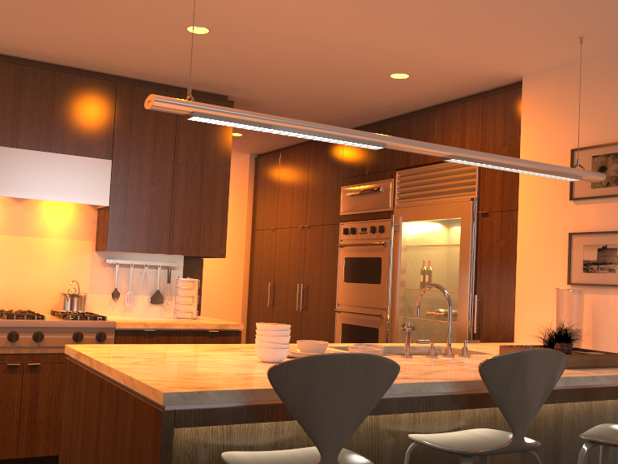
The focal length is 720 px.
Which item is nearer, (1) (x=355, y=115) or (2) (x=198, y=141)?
(2) (x=198, y=141)

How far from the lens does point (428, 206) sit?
5.29m

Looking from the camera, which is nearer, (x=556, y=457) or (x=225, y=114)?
(x=225, y=114)

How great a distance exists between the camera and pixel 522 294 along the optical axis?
443cm

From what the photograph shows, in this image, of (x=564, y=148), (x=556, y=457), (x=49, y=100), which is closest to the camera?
(x=556, y=457)

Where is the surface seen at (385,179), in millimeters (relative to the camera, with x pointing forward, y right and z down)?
(5804, 621, -421)

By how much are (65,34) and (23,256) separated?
160cm

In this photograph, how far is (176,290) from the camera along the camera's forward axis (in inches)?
215

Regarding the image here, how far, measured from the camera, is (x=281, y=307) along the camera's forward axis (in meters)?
7.18

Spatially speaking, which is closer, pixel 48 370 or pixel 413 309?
pixel 48 370

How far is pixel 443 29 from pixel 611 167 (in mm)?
1191

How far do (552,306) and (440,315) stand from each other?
104cm

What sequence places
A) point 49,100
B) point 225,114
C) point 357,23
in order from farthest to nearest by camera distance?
1. point 49,100
2. point 357,23
3. point 225,114

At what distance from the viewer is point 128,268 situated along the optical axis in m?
5.26

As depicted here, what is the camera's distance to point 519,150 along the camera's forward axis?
4600 millimetres

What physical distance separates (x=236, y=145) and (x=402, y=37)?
373 centimetres

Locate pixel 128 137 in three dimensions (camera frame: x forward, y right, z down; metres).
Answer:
(4.99, -1.25, -0.65)

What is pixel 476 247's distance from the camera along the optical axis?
16.1 ft

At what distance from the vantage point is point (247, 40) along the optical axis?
13.5 ft

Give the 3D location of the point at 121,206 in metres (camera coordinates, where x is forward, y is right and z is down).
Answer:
(4.95, -1.29, -0.18)

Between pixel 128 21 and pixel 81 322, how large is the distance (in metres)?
1.82

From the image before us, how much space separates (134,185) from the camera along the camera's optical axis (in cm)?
500

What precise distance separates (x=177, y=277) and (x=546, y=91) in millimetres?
2922
